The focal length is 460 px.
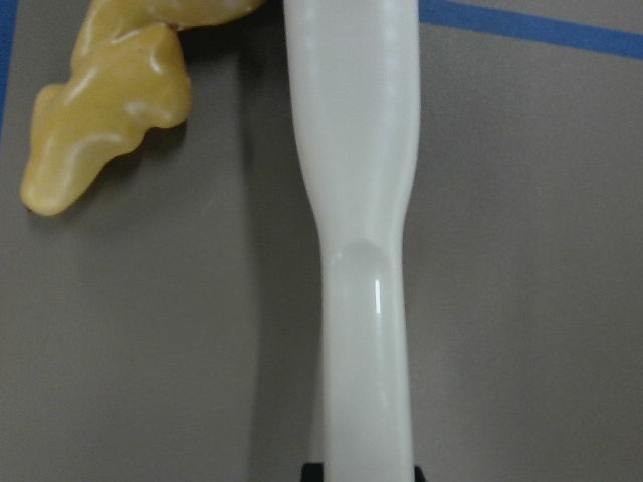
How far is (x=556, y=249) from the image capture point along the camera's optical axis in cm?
19.3

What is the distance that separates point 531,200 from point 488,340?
61 millimetres

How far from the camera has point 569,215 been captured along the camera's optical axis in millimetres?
193

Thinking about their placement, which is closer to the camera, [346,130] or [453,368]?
[346,130]

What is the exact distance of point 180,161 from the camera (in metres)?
0.19

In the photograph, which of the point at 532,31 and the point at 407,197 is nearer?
the point at 407,197

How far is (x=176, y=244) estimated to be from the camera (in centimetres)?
19.1

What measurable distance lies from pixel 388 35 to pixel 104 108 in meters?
0.10

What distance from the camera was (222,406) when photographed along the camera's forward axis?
7.67 inches

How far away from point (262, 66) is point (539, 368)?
170 millimetres

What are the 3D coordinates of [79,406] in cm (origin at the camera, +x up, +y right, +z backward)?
(-7.0, -10.2, -19.4)

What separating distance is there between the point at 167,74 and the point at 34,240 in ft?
0.29

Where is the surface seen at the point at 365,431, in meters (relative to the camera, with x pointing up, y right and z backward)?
(-0.051, 0.011, -0.123)

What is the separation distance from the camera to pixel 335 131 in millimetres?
131

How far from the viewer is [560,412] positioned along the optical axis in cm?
19.8

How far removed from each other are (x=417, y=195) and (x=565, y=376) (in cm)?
10.0

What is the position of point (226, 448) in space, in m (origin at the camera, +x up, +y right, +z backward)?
(-0.088, -0.041, -0.196)

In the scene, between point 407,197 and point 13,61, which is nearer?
point 407,197

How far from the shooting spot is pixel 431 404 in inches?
7.73

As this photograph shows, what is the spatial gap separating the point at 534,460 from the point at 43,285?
0.720 feet

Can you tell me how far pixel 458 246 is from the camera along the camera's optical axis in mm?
192
